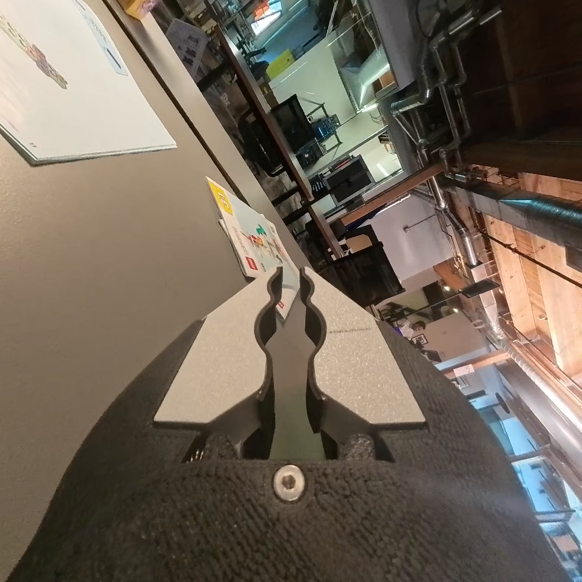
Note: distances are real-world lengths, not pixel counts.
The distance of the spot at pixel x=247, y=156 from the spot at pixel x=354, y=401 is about 116.5 in.
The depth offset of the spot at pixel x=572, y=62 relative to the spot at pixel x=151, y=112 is 94.2 in.
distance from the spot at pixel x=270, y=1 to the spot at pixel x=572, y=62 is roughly 185.1 in
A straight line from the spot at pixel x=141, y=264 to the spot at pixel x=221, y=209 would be 6.2 in long.
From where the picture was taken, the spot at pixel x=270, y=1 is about 189.6 in away.
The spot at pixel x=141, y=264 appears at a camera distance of 6.3 in.
